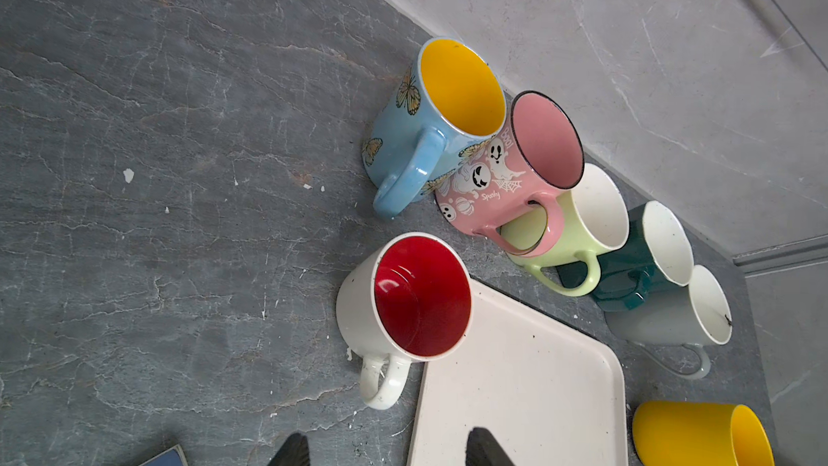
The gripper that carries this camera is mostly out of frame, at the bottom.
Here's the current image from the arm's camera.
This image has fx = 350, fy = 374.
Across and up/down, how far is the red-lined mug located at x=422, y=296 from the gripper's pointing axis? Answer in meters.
You'd move 0.030 meters to the right and 0.076 meters down.
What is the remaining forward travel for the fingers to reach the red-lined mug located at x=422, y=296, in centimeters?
About 19.4 centimeters.
